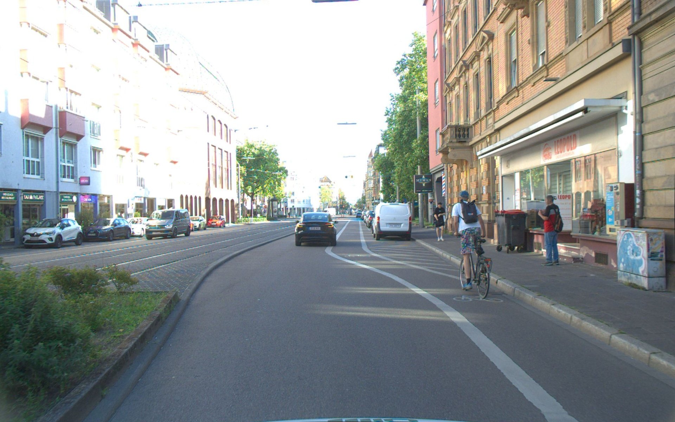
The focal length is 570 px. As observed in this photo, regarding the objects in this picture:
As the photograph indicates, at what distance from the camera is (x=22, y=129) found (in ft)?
107

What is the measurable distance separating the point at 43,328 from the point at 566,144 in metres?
13.9

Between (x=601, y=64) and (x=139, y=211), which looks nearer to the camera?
(x=601, y=64)

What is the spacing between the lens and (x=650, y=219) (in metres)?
10.9

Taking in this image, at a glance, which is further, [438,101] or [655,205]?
[438,101]

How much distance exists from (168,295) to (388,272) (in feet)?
23.5

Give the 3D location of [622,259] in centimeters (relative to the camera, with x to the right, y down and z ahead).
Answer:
(540, 95, 1096)

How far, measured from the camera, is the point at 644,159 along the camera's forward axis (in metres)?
11.1

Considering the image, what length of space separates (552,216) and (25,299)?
1278 cm

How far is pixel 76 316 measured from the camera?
189 inches

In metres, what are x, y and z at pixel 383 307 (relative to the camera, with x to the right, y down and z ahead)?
(0.68, 1.58, 9.43)

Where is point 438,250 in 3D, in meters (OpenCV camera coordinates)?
(3.64, 1.56, 21.67)

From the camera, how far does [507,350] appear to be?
6.53 meters

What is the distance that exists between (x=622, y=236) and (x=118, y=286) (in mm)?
9188

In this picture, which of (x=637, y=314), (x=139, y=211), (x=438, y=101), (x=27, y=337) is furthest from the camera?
(x=139, y=211)

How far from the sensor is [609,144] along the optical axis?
41.4 ft

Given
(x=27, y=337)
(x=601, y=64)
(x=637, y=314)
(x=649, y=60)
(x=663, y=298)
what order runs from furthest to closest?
(x=601, y=64), (x=649, y=60), (x=663, y=298), (x=637, y=314), (x=27, y=337)

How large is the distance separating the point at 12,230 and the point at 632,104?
37.0 meters

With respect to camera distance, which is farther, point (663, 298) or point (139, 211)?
point (139, 211)

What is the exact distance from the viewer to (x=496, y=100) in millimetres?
22693

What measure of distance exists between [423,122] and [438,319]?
4229 cm

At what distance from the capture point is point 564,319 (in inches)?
335

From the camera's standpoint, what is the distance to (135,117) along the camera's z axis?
162ft
